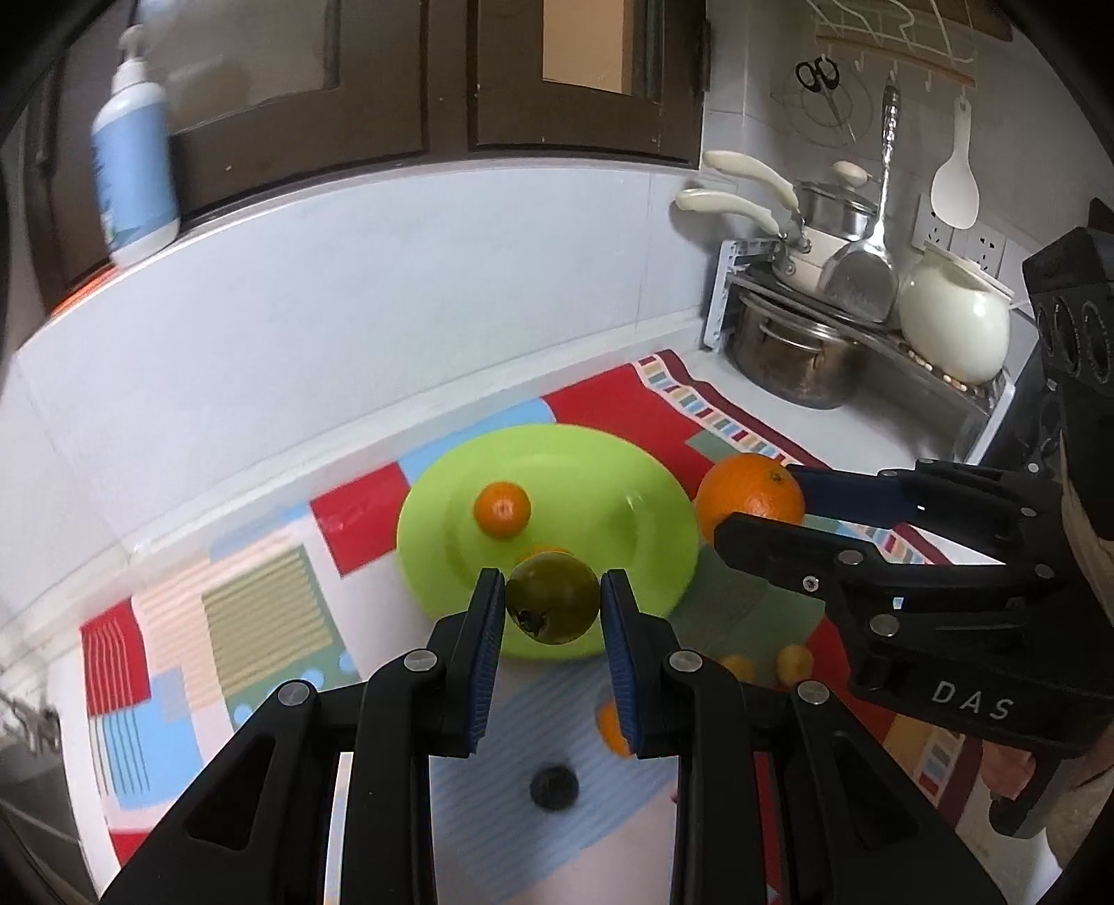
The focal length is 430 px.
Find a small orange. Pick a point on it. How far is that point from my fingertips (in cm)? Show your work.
Where the fingertips would meet: at (551, 583), depth ≈ 13.1 cm
Small orange: at (502, 510), depth ≈ 29.2 cm
Forward = object depth − fingertip depth = 29.2 − 13.1 = 16.1 cm
Right of the fingertips ≈ -3.4 cm
Down from the fingertips ≈ -0.8 cm
Distance = √(forward² + right² + down²) = √(16.1² + (-3.4)² + (-0.8)²) = 16.5 cm
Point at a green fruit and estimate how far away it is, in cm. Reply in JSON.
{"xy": [554, 596], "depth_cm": 11.4}
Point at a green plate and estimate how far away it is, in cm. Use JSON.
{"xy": [648, 516], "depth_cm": 32.0}
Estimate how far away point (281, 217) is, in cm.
20.0
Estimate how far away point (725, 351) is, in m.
0.564
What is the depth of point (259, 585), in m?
0.268
